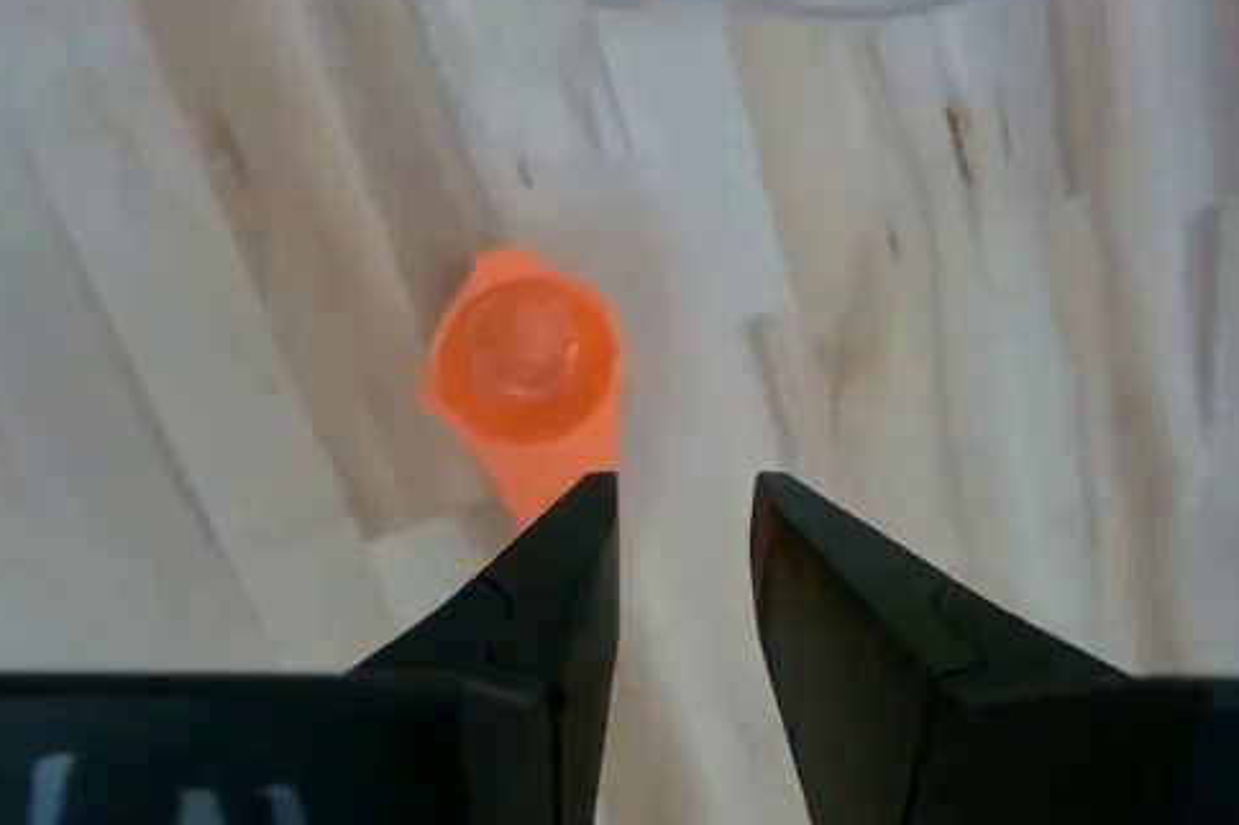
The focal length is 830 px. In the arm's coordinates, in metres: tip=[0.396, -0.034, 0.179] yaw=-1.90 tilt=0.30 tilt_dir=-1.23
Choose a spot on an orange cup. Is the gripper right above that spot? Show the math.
Orange cup: at (523, 362)
Where the gripper would land: (520, 339)
Error right in the picture ≈ 0.001 m
Error up in the picture ≈ -0.008 m
Picture right, in the arm's axes = (cos(yaw), sin(yaw)) = (cos(-1.90), sin(-1.90)) = (-0.323, -0.946)
Picture up, in the arm's axes = (-sin(yaw), cos(yaw)) = (0.946, -0.323)
Move = error right × picture right + error up × picture up = 0.001 × (-0.323, -0.946) + (-0.008) × (0.946, -0.323) = (-0.008, 0.002) m
New position = tip + move = (0.396, -0.034) + (-0.008, 0.002) = (0.388, -0.032) m
Length of the move = √((-0.008)² + 0.002²) = 0.008 m
Lined up (within 0.02 m)? 0.008 < 0.02, so yes
